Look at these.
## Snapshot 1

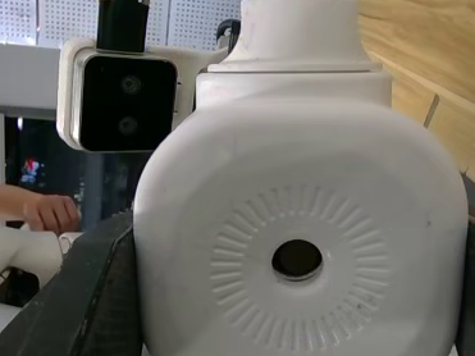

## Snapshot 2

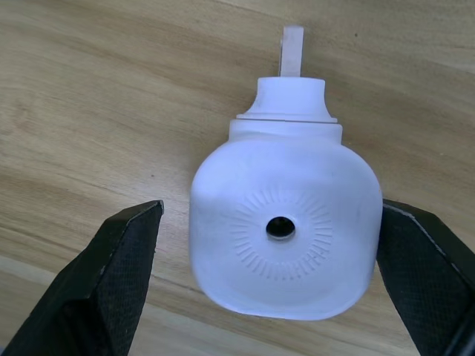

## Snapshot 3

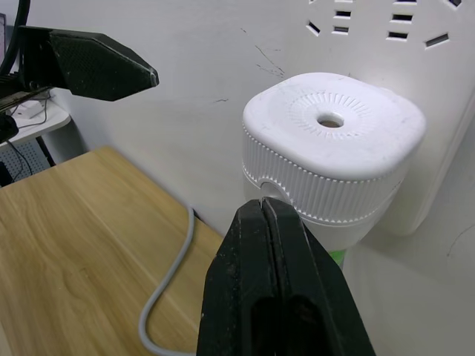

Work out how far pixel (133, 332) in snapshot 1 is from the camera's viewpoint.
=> around 8.5 cm
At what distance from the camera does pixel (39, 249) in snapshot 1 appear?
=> around 34.0 cm
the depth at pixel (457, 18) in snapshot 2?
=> around 9.9 cm
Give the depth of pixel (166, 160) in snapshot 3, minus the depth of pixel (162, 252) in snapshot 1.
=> 32.3 cm
